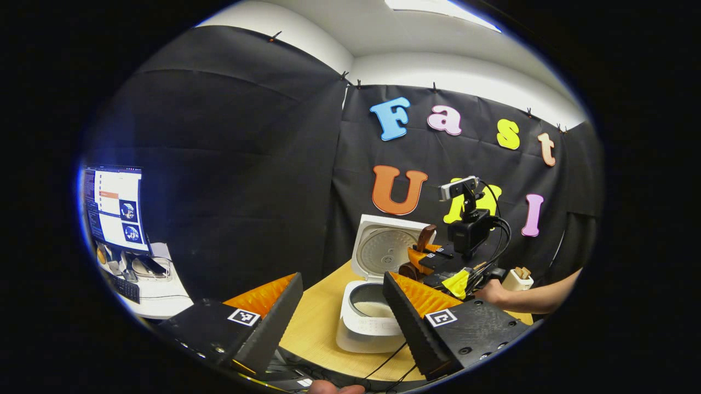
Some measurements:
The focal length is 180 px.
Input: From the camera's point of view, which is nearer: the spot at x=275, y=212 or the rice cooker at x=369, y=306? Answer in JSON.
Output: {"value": "rice cooker at x=369, y=306"}
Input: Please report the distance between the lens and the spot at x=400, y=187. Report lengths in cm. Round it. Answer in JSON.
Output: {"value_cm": 95}
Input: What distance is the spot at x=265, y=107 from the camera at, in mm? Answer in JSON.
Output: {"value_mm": 622}
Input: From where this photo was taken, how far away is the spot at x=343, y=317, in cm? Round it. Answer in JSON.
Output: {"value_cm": 28}
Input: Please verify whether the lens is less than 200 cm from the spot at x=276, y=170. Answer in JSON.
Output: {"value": true}
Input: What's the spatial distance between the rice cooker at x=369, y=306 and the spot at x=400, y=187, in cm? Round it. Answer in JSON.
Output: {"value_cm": 71}
